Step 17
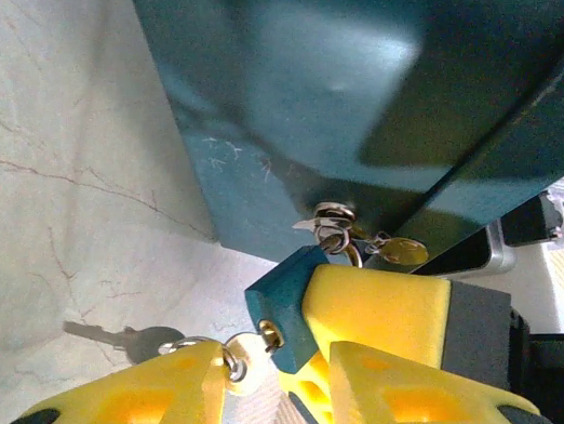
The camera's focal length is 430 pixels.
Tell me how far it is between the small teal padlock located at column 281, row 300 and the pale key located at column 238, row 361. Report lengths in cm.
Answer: approximately 1.8 cm
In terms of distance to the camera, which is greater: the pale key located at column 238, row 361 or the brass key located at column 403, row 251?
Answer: the brass key
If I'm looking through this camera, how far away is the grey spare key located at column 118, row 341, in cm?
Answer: approximately 13.2 cm
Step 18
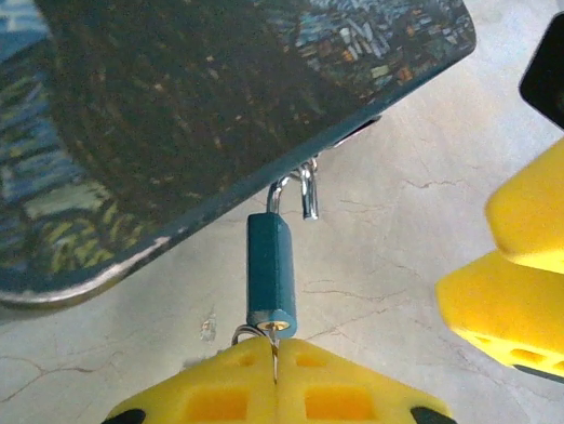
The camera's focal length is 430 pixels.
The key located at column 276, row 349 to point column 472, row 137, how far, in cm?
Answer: approximately 27.0 cm
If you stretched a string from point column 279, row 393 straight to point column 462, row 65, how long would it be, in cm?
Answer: approximately 33.2 cm
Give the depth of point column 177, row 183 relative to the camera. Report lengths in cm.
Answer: approximately 7.9 cm
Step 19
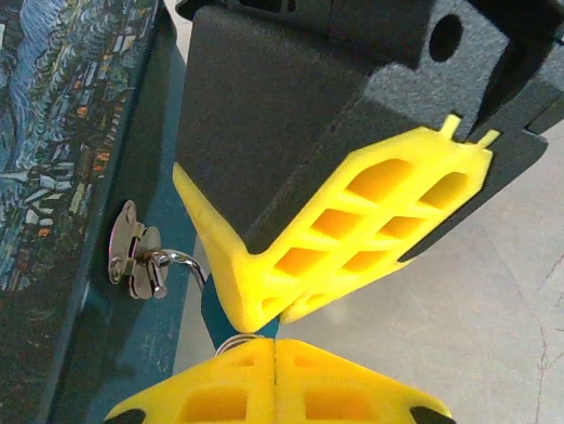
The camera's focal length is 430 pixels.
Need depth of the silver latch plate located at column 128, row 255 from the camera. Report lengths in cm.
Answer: approximately 11.7 cm
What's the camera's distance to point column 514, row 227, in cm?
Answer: approximately 16.4 cm
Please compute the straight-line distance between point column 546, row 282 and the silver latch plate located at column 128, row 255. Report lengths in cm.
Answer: approximately 14.5 cm
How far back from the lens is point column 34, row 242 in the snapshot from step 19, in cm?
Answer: approximately 10.7 cm
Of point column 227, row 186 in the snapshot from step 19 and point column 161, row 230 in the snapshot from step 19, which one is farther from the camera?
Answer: point column 161, row 230 in the snapshot from step 19
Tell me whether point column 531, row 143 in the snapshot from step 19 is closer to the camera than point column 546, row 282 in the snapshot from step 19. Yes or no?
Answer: yes
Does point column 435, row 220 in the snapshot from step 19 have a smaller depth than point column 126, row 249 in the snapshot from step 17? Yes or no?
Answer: yes
